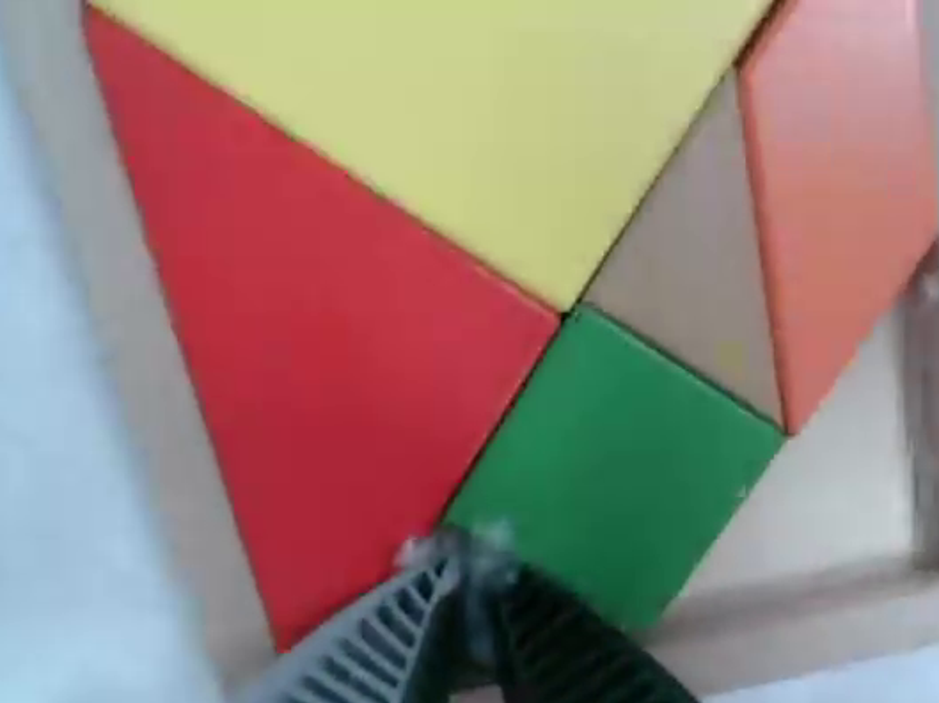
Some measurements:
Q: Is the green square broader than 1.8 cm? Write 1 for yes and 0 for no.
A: 1
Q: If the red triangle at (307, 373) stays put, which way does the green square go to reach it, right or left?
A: Left
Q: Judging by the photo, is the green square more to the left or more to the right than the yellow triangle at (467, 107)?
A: Right
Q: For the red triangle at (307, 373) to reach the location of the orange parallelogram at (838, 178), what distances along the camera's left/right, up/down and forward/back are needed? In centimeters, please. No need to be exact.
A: Right by 7 cm, up by 2 cm, back by 0 cm
